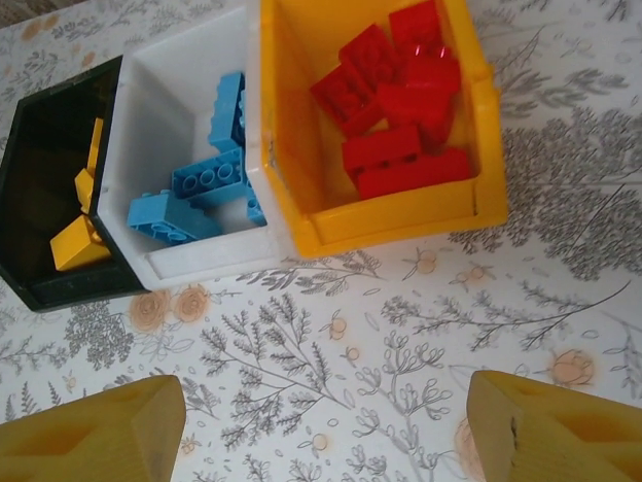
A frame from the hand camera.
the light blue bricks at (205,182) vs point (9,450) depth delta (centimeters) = 24
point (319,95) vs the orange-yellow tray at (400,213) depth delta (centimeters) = 7
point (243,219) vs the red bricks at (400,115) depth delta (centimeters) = 5
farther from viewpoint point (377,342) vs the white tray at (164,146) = white tray at (164,146)
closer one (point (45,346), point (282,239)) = point (282,239)
